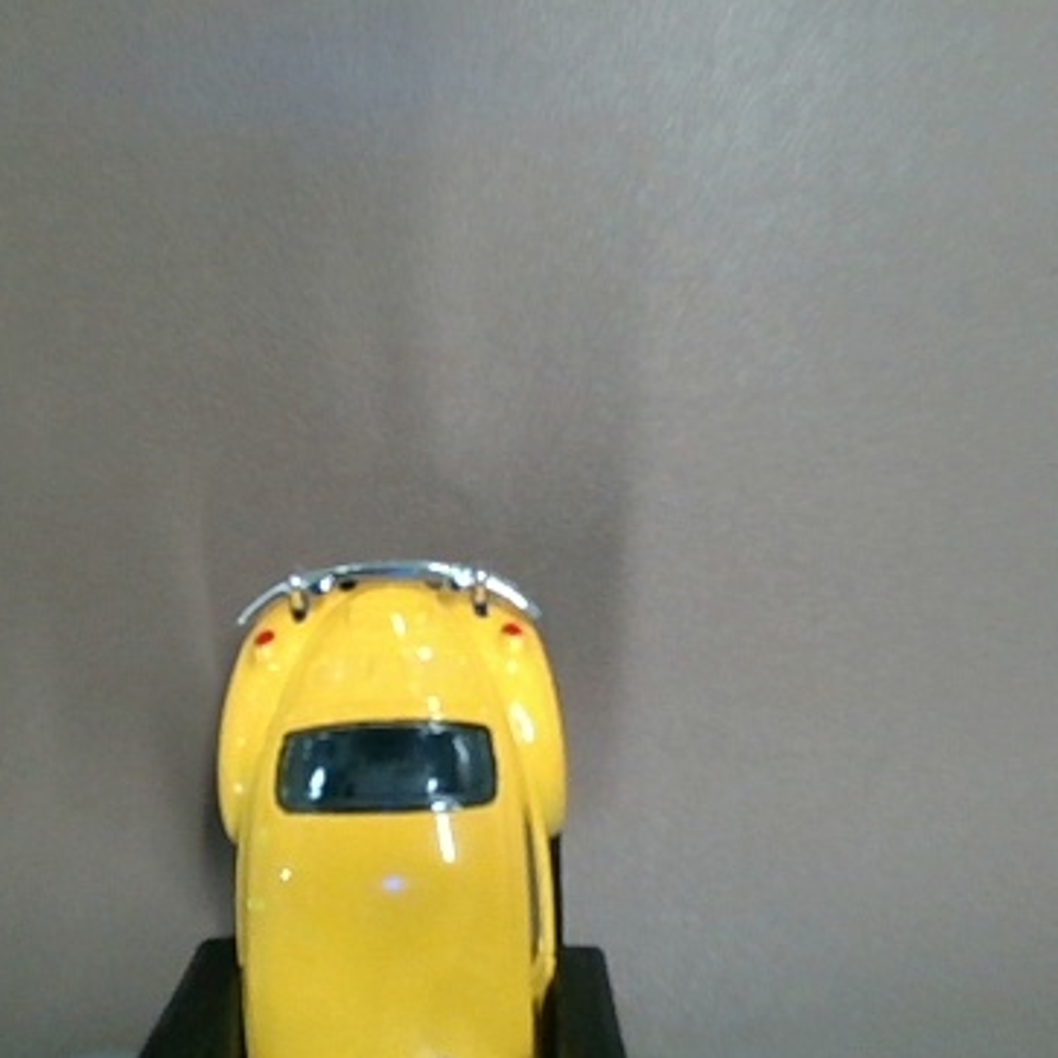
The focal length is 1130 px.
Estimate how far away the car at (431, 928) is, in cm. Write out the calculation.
Actual span ≈ 4.0 cm
Edge pixels: (237, 928), (558, 928)
Apparent span = 558 − 237 = 321 px
Distance = focal length × actual span / apparent span = 1130 × 4.0 / 321 = 14.1 cm
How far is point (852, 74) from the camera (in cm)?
17.5
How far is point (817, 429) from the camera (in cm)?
18.0
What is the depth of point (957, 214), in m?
0.18
